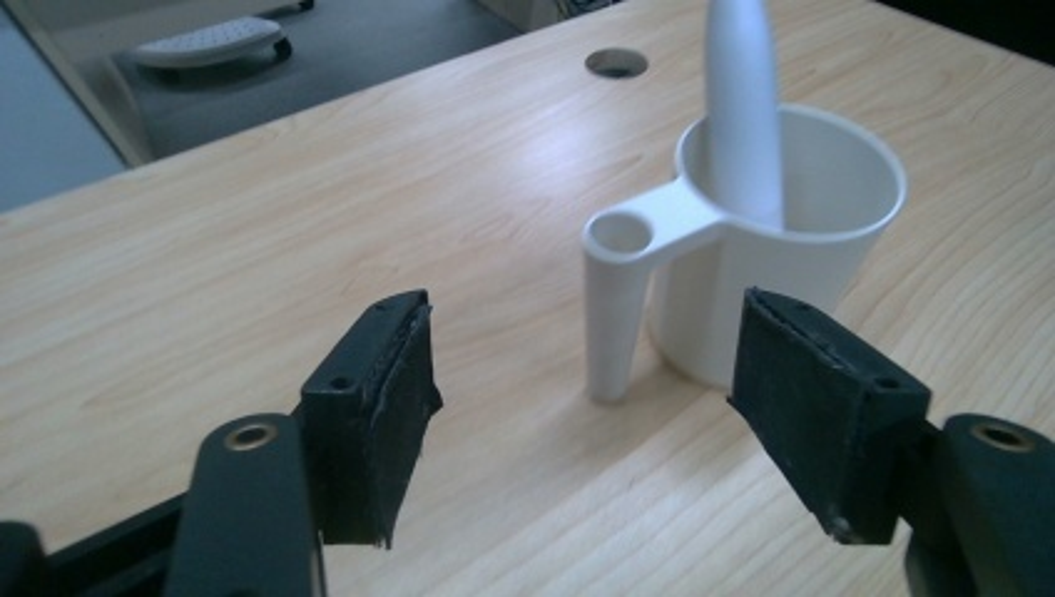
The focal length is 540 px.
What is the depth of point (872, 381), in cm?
6.8
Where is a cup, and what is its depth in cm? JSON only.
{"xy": [668, 232], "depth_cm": 16.9}
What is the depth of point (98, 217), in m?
0.327
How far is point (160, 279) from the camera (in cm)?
29.2
